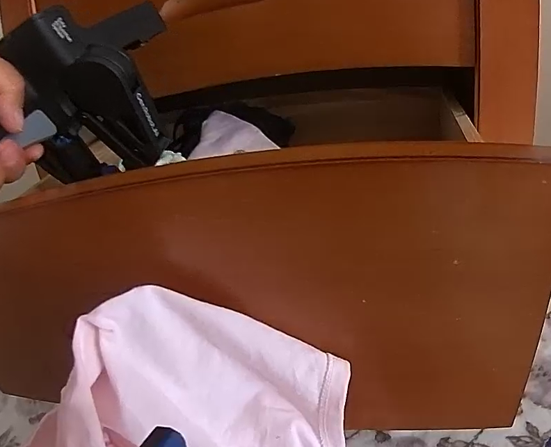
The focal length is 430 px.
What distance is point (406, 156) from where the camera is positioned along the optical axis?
0.442ft

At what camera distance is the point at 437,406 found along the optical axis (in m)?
0.183

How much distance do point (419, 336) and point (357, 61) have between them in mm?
226

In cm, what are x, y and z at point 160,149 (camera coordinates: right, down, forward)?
(-7.7, -5.1, 27.7)

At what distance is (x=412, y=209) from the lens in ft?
0.462

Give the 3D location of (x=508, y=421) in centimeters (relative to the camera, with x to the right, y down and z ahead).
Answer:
(11.9, 10.1, 18.0)

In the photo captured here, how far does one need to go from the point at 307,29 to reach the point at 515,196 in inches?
9.28

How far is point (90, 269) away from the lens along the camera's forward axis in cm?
19.0

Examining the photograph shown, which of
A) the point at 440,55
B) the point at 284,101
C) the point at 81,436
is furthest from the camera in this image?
the point at 284,101

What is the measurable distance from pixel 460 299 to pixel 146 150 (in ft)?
0.714

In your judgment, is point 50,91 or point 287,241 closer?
point 287,241

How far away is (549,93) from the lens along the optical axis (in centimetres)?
56.2

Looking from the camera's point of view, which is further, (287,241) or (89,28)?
(89,28)

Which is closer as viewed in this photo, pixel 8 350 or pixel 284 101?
pixel 8 350

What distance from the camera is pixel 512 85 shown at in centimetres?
27.6

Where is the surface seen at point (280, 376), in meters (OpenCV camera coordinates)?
(0.001, 0.059, 0.159)

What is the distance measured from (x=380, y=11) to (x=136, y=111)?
0.186 m

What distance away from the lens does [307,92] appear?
44.2 centimetres

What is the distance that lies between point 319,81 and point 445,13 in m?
0.184

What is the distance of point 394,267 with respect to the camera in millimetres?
153

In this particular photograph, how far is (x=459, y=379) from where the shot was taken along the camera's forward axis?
0.565ft

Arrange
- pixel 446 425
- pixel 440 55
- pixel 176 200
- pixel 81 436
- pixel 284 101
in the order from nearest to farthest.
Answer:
1. pixel 81 436
2. pixel 176 200
3. pixel 446 425
4. pixel 440 55
5. pixel 284 101

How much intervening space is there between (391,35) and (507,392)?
0.847ft
